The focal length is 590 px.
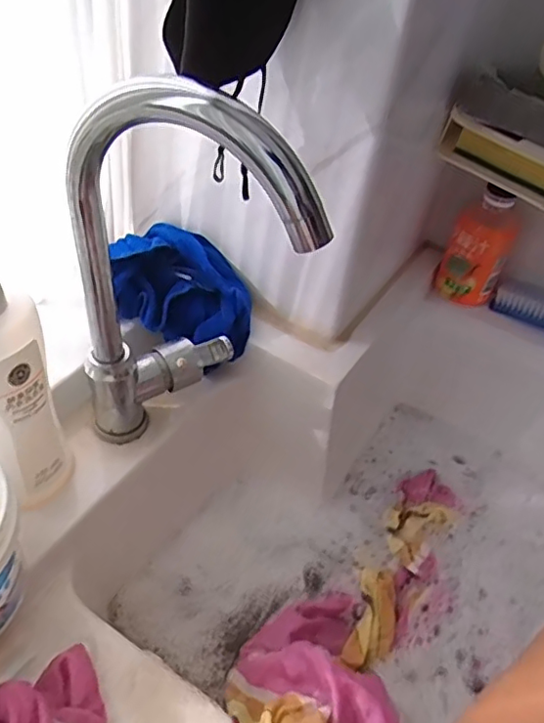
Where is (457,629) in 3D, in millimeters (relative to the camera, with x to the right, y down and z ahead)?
(176, 255, 559)

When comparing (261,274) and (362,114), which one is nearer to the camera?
(362,114)

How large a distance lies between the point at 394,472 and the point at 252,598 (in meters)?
0.230

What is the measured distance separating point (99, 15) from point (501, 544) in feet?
2.066

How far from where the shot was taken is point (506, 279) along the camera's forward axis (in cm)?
67.7

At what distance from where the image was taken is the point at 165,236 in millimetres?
583

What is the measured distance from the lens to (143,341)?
1.873 ft

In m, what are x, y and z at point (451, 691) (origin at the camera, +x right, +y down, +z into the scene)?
(0.158, 0.291, 0.518)

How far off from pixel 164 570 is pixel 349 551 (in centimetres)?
18.8

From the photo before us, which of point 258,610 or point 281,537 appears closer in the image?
point 258,610

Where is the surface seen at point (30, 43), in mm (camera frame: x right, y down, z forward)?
(-198, -261, 488)

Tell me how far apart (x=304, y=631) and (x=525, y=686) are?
24.6 cm

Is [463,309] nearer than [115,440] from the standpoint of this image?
No

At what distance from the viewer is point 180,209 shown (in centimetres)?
60.6

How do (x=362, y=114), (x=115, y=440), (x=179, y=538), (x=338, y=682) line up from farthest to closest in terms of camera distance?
(x=179, y=538) > (x=115, y=440) > (x=362, y=114) > (x=338, y=682)

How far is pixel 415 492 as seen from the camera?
0.662m

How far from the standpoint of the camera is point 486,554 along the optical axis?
2.054 feet

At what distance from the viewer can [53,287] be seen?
1.951 ft

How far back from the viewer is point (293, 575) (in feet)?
1.911

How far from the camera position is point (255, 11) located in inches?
15.09

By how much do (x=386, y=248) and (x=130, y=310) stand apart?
352 mm

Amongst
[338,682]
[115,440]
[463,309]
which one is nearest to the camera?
[338,682]

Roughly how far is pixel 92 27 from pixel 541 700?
0.560m
